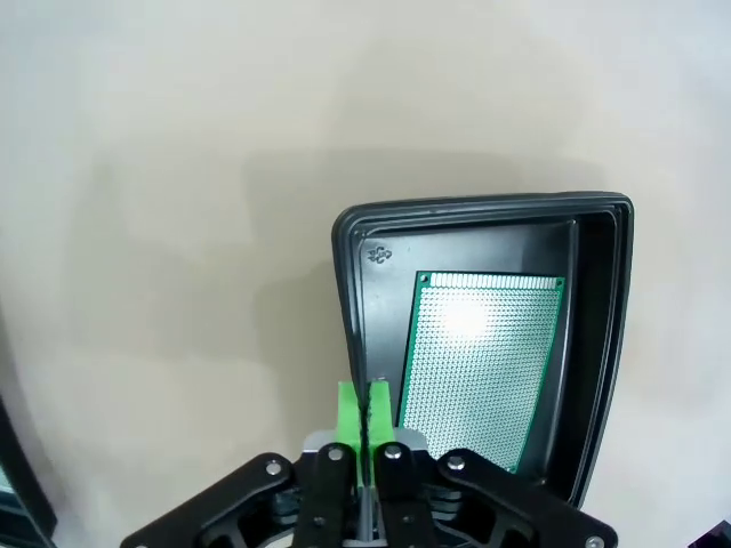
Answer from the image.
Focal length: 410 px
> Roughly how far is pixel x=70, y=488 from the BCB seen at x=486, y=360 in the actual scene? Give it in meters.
approx. 0.248 m
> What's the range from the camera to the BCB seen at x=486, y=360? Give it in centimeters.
approx. 17.3 cm
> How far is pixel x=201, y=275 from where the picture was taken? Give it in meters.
approx. 0.170 m
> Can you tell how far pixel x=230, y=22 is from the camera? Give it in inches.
approx. 5.9 in
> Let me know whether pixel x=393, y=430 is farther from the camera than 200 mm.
no
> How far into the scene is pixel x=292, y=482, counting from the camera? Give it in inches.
approx. 3.8 in
